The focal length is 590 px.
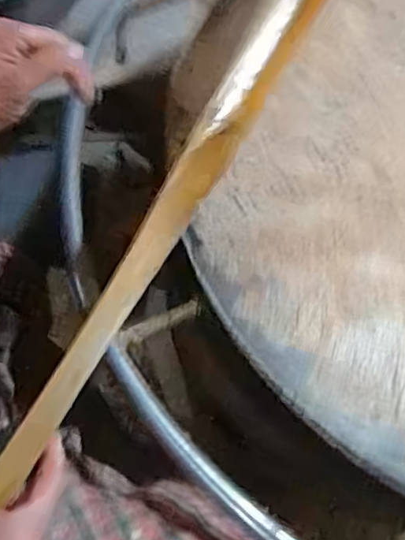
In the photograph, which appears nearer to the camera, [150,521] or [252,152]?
[150,521]

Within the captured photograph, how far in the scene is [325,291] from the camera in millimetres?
480

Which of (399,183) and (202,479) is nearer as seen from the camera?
(202,479)

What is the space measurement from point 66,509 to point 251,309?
21.2 cm

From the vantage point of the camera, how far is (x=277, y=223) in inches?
19.72

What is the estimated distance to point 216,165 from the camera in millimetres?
437

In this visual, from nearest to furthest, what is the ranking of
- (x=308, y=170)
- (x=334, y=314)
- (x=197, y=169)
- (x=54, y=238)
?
(x=197, y=169), (x=334, y=314), (x=308, y=170), (x=54, y=238)

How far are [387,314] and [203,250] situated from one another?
153 mm

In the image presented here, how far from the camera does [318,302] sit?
1.558 ft

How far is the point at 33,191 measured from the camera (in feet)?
2.666

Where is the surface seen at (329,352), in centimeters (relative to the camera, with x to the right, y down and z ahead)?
(9.7, 6.4, 45.9)

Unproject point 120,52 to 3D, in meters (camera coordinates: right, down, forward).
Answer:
(-0.116, -0.307, 0.833)

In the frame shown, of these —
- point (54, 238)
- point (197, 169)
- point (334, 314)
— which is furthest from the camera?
point (54, 238)

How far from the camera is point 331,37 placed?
1.917ft

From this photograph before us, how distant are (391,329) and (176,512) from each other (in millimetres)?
225

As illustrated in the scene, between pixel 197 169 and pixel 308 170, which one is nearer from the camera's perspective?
pixel 197 169

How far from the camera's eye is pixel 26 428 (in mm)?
387

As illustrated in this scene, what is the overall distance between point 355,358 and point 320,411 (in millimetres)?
51

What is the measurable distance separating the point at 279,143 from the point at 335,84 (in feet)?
0.293

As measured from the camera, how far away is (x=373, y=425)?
0.441 m

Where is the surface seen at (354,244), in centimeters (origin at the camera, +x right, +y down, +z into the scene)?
(12.5, -2.1, 50.2)

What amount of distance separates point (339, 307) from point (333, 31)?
0.932 ft

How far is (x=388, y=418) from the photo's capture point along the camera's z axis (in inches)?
17.51
